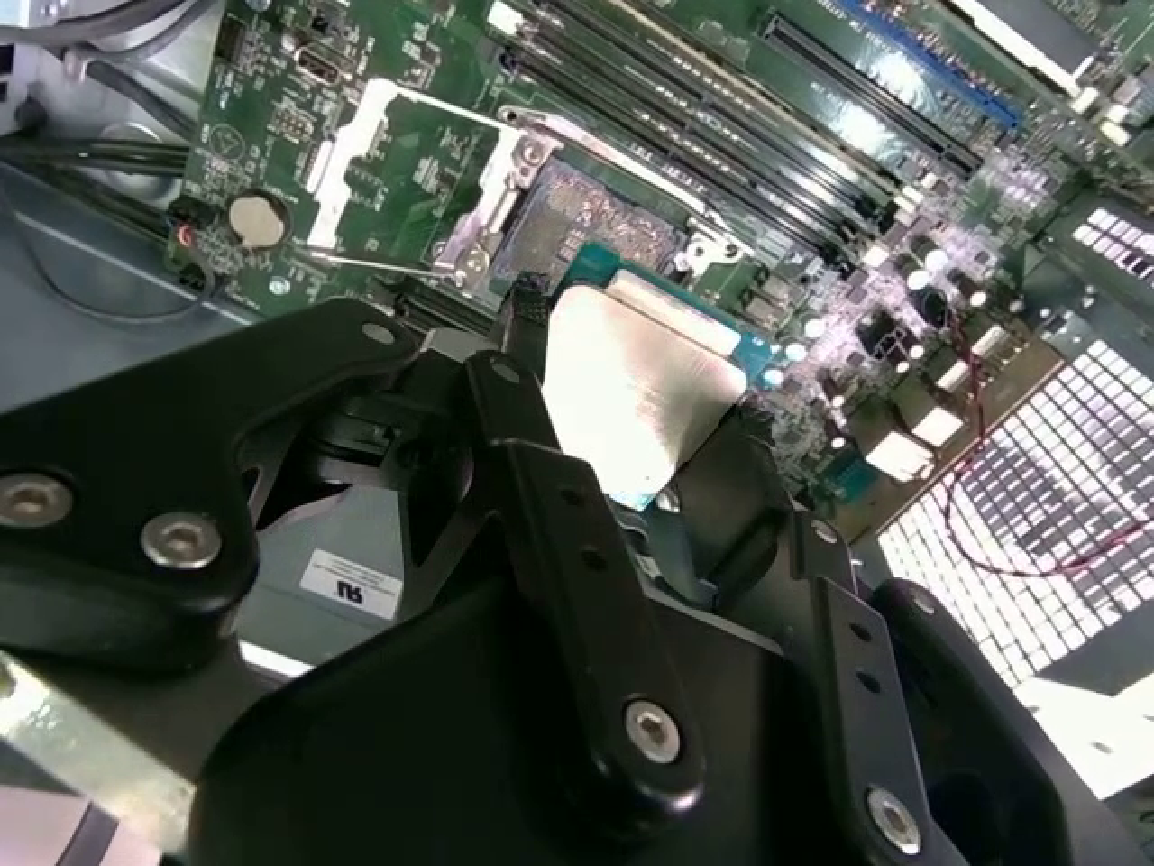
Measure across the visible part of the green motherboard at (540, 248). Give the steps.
Physical span ≈ 31.3 cm
Edge pixels: (204, 248), (1021, 248)
Span in the image = 1021 - 204 = 817 px
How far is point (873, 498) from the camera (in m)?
0.31
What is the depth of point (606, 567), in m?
0.08
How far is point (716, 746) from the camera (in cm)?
7.2
